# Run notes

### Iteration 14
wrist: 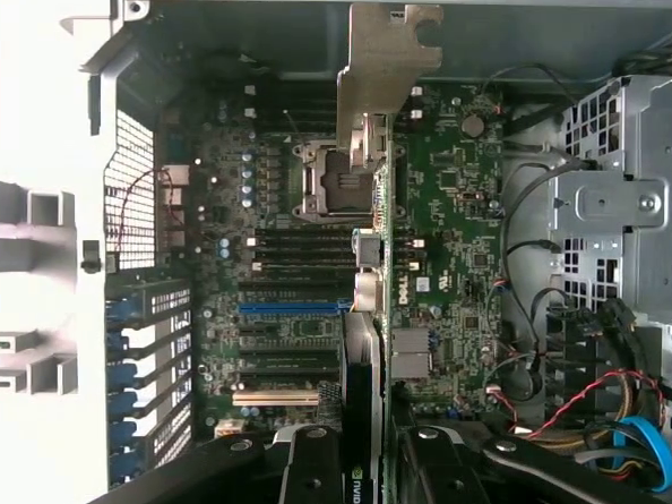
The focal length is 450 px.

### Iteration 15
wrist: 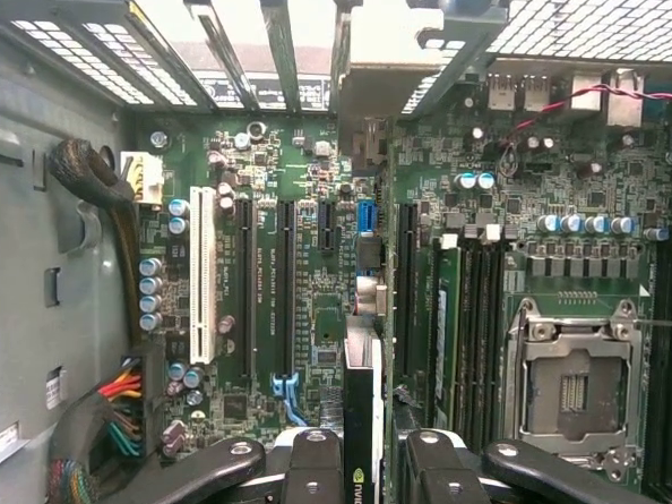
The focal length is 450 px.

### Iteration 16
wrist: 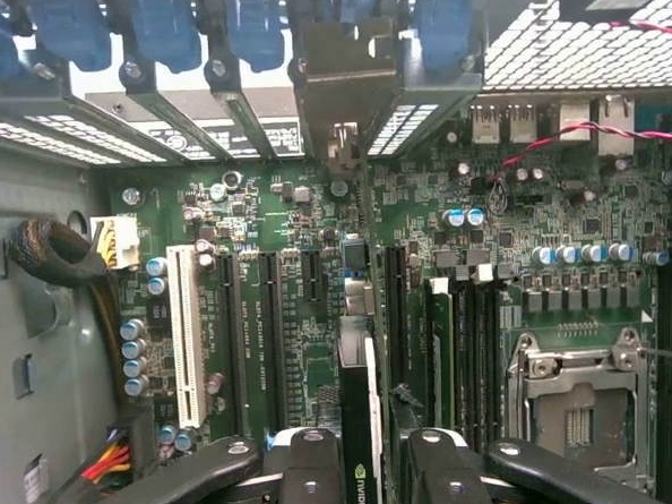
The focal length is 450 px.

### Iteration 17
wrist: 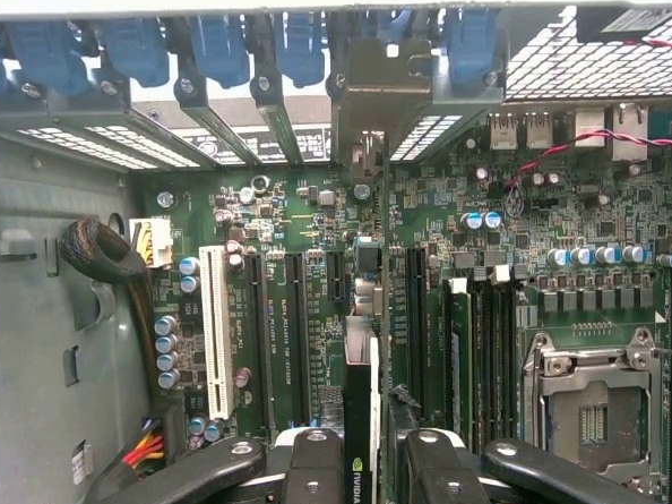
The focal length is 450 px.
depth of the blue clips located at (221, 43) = 0.106 m
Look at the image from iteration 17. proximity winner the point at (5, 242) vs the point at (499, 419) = the point at (5, 242)
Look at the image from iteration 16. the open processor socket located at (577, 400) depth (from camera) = 0.226 m
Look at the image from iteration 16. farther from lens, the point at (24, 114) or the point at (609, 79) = the point at (609, 79)
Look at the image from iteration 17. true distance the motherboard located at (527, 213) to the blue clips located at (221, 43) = 0.181 m
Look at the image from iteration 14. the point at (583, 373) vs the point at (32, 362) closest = the point at (583, 373)
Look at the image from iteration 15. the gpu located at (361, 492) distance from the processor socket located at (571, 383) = 0.172 m
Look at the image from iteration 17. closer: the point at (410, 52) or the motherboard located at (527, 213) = the point at (410, 52)
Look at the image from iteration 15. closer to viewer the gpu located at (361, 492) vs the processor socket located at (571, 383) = the gpu
